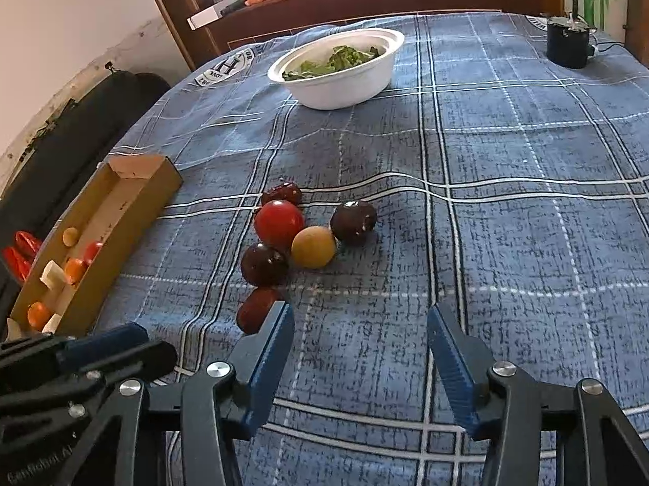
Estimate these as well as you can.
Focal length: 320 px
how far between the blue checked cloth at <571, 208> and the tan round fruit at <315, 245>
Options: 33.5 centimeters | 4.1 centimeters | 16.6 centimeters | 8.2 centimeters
16.6 centimeters
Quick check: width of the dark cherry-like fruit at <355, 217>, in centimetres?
2.5 centimeters.
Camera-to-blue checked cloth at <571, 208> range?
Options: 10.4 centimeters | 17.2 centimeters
17.2 centimeters
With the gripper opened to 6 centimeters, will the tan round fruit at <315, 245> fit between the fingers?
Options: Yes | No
Yes
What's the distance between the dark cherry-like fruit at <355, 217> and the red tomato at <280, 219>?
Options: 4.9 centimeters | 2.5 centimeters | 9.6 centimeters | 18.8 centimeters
4.9 centimeters
